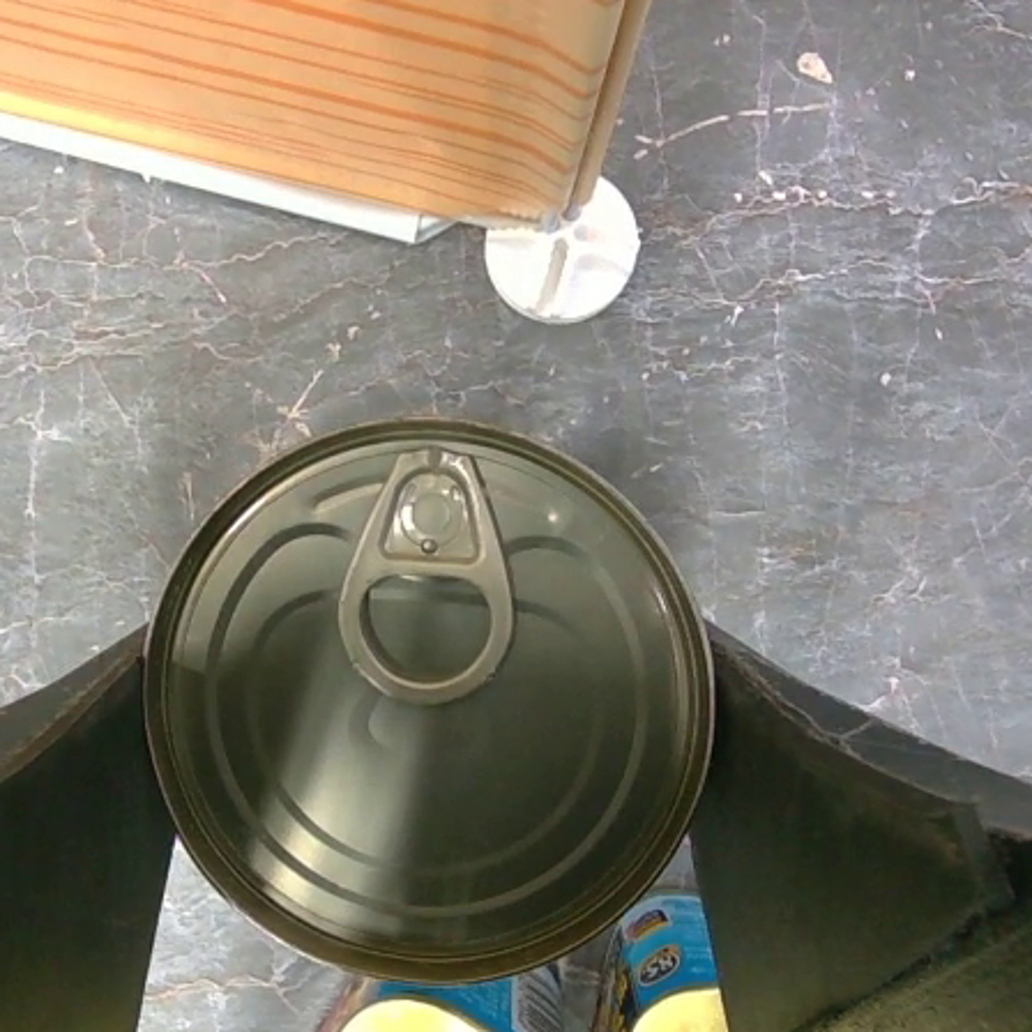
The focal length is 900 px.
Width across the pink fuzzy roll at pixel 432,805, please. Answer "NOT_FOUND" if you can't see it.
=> NOT_FOUND
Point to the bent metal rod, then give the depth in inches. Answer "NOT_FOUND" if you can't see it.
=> NOT_FOUND
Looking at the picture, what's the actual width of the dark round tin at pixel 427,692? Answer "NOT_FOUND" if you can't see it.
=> roughly 3 inches
